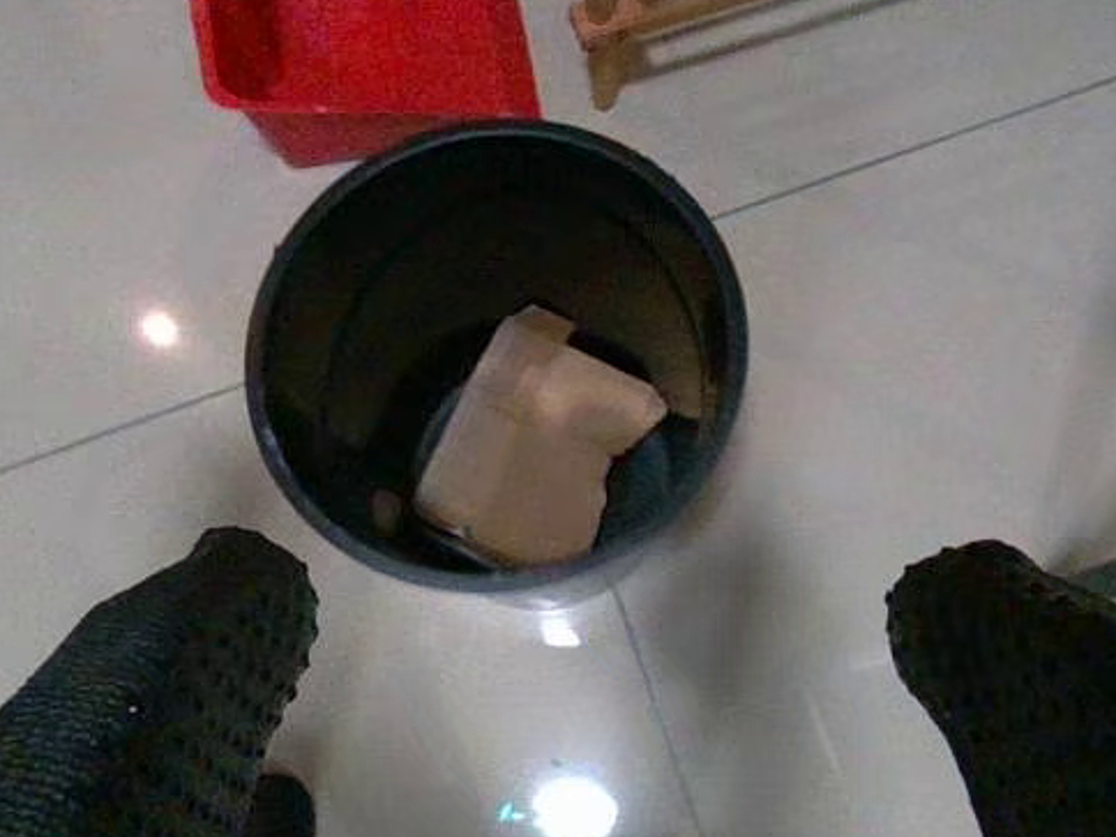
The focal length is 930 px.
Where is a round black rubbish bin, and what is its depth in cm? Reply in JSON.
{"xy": [367, 293], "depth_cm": 55.9}
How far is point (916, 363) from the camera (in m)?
0.670
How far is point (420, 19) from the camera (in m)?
0.759
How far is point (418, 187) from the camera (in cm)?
52.1
